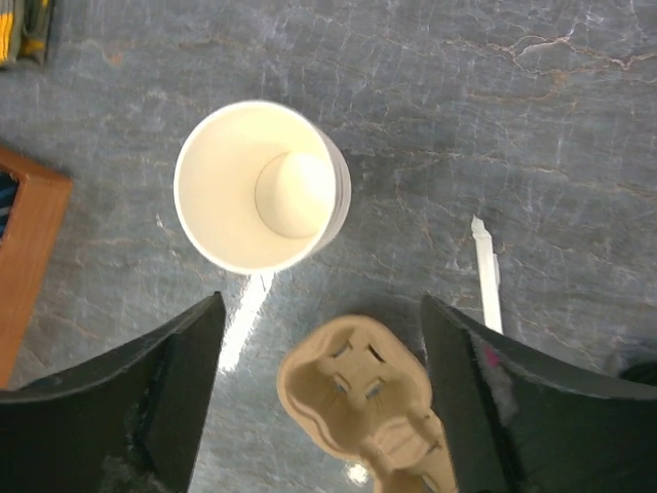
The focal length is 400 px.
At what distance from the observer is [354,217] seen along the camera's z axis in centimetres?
34.1

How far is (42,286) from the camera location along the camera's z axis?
0.405 meters

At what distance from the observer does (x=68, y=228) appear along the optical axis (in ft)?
1.298

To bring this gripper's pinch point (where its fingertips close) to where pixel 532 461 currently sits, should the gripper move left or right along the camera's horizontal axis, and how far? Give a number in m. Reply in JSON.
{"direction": "right", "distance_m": 0.038}

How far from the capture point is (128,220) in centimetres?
38.2

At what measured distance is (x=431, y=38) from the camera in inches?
12.64

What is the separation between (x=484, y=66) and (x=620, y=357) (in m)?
0.251

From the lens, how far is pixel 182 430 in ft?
0.340

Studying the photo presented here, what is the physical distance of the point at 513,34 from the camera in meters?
0.309

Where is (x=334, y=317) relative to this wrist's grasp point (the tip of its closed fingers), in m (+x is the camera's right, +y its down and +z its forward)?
(0.008, 0.040, 0.200)

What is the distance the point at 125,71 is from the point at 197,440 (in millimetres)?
372

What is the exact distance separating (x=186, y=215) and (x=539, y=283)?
10.54 inches

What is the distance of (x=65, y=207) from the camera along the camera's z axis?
0.393 m

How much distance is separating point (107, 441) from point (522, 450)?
0.243 ft

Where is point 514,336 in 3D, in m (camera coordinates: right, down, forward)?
(0.152, 0.072, 0.322)

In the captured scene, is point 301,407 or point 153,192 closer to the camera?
point 301,407

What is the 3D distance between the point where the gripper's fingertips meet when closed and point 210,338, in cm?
4.1

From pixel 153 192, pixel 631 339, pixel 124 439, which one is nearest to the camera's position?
pixel 124 439

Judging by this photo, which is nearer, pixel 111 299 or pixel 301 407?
pixel 301 407

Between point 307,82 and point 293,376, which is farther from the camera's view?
point 307,82

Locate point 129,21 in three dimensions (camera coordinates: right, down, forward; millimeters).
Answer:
(-184, -211, 370)

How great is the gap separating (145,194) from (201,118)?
0.090 meters

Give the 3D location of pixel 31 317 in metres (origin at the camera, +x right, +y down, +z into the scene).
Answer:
(-0.305, 0.073, 0.410)

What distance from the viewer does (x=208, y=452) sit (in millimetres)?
380

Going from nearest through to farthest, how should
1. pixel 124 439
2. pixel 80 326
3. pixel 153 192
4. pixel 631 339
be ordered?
pixel 124 439 < pixel 631 339 < pixel 153 192 < pixel 80 326

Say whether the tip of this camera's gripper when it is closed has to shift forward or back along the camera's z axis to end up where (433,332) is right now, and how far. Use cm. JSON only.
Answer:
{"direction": "back", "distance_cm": 1.8}

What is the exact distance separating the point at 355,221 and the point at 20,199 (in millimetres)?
293
